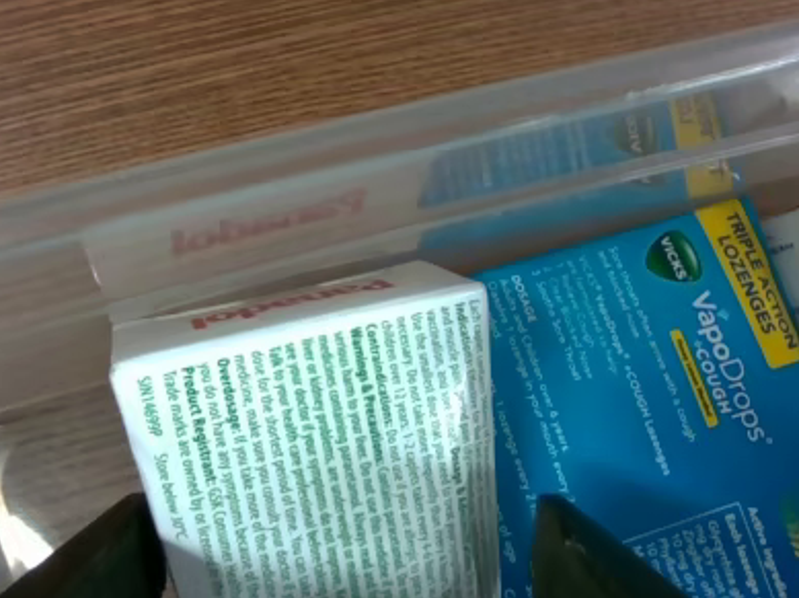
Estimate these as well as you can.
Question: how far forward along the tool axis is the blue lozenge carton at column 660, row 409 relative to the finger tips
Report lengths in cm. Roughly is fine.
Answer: About 3 centimetres

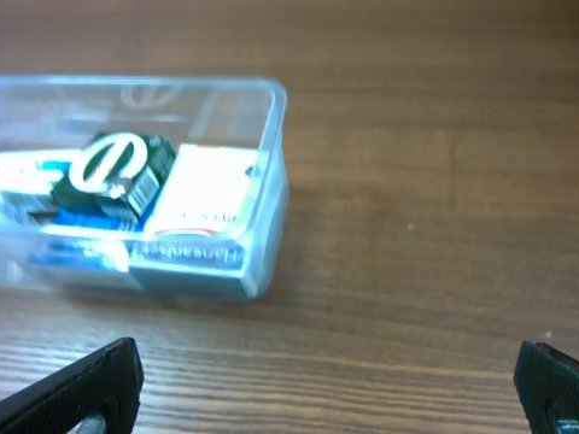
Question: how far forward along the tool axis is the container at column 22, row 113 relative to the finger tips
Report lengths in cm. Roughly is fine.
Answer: About 24 centimetres

